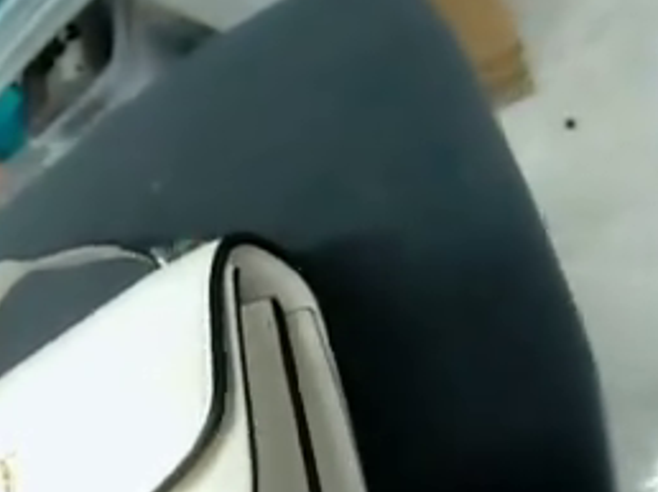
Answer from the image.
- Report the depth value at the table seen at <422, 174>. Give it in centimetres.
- I'd estimate 16.0 centimetres.
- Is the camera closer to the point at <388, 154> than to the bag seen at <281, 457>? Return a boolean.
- false
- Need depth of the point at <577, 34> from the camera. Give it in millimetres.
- It's about 956 millimetres away.
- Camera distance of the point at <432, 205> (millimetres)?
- The depth is 155 millimetres.
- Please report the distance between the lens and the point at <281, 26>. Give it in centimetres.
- The camera is 21.5 centimetres from the point at <281, 26>.
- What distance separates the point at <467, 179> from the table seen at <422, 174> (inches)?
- 0.6 inches
